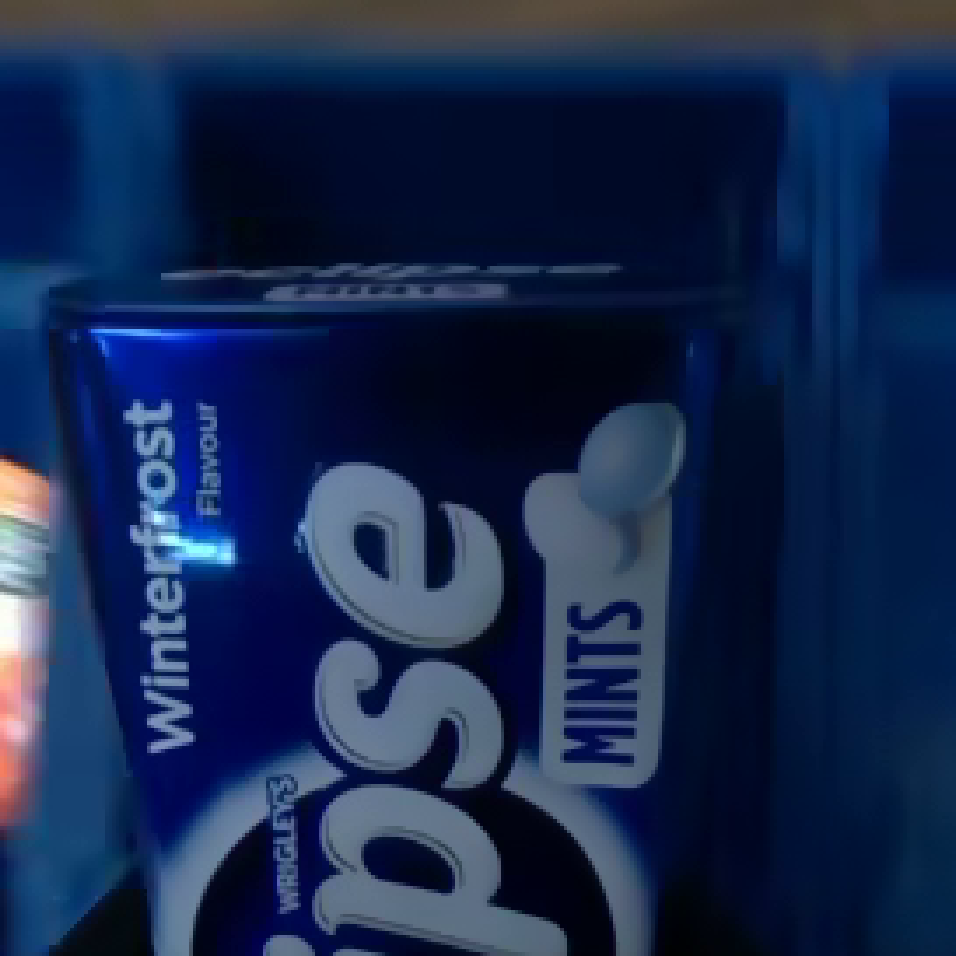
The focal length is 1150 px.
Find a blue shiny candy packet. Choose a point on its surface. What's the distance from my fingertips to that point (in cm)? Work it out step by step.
Where the fingertips would meet: at (438, 875), depth ≈ 9.9 cm
Blue shiny candy packet: at (390, 446), depth ≈ 6.7 cm
Forward = object depth − fingertip depth = 6.7 − 9.9 = -3.2 cm
Right of the fingertips ≈ -0.3 cm
Down from the fingertips ≈ -3.5 cm
Straight-line distance = √(forward² + right² + down²) = √((-3.2)² + (-0.3)² + (-3.5)²) = 4.8 cm
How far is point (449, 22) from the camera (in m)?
0.251
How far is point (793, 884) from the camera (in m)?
0.155
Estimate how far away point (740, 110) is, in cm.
16.3
